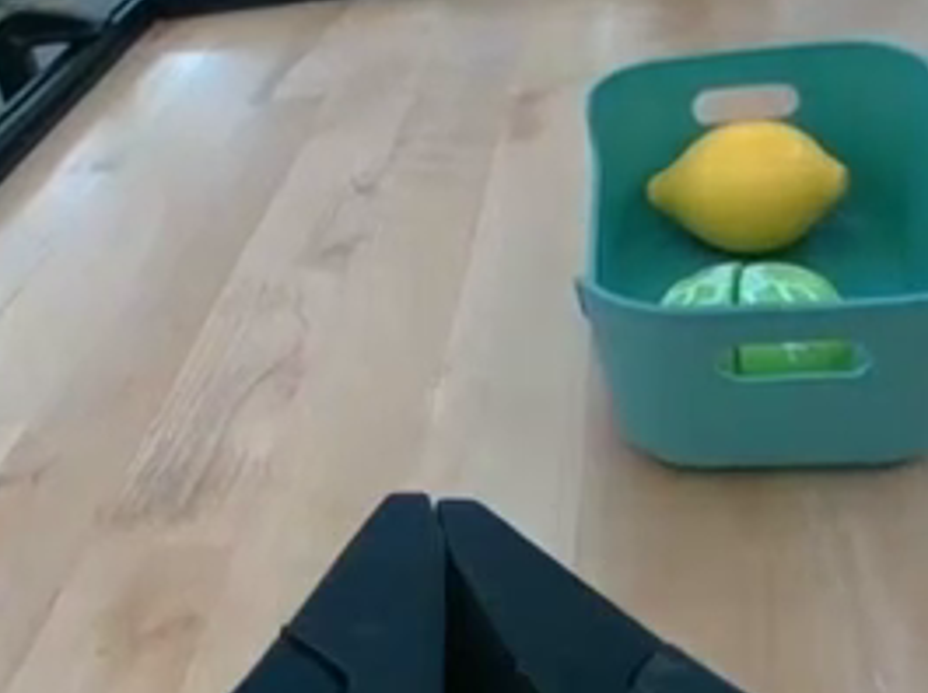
Width of the yellow lemon at (747, 190) please. Measure in metres. A rough figure will do. Number only.
=> 0.04
